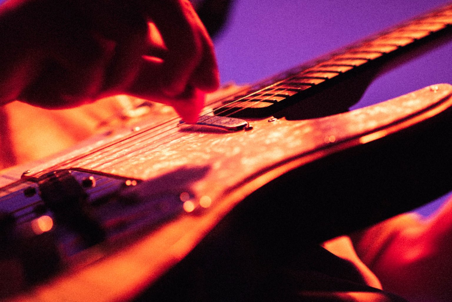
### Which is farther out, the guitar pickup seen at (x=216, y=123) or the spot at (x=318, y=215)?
guitar pickup seen at (x=216, y=123)

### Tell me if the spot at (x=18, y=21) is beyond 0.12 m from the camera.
yep

